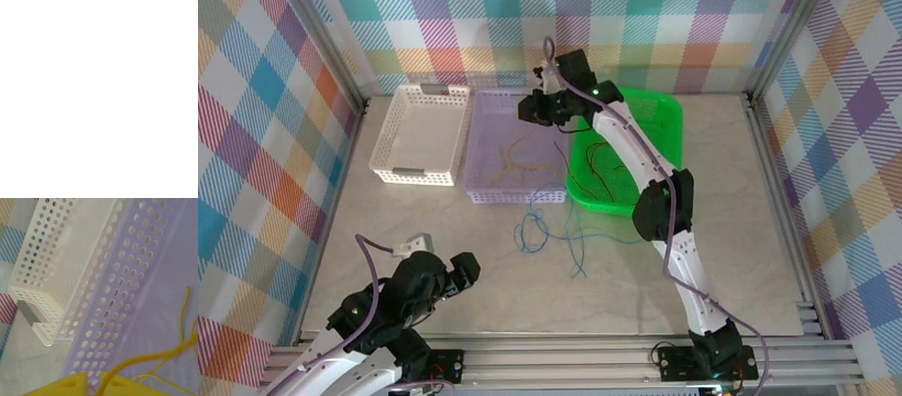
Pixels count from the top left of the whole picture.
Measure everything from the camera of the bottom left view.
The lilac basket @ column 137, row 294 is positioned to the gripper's right.
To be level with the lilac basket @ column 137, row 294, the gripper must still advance 0.202 m.
